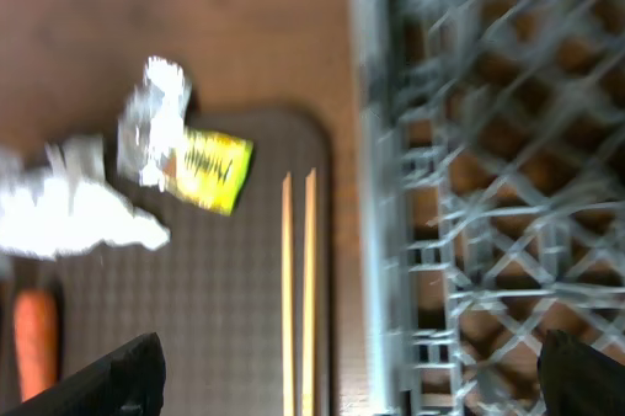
Say whether the carrot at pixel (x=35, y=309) is less than 30 inches from the pincer tips.
Answer:
Yes
